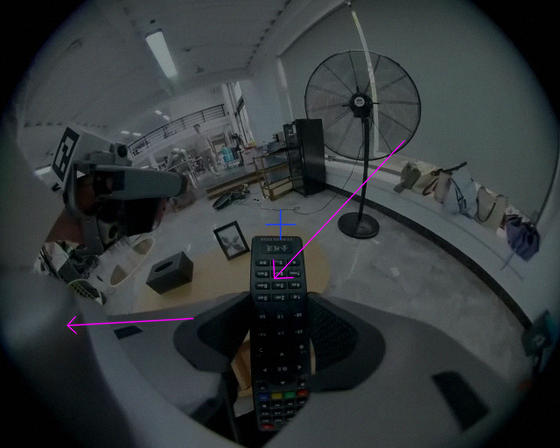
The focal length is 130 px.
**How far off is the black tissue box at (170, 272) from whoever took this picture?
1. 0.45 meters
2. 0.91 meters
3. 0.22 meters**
1. 0.45 meters

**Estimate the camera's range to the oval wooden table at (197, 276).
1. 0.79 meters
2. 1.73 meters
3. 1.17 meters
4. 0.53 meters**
4. 0.53 meters

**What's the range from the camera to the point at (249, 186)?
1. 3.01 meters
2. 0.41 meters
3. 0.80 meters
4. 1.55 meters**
1. 3.01 meters

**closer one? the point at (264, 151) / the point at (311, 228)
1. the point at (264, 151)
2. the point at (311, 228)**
2. the point at (311, 228)

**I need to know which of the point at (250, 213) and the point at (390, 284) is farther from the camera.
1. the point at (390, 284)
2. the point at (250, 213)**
2. the point at (250, 213)

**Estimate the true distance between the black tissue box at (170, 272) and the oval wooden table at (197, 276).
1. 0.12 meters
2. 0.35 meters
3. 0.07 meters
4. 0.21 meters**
1. 0.12 meters

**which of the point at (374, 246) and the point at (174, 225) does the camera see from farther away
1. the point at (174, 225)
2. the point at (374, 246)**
1. the point at (174, 225)

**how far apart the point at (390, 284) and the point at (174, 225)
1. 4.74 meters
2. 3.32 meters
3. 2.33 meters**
2. 3.32 meters

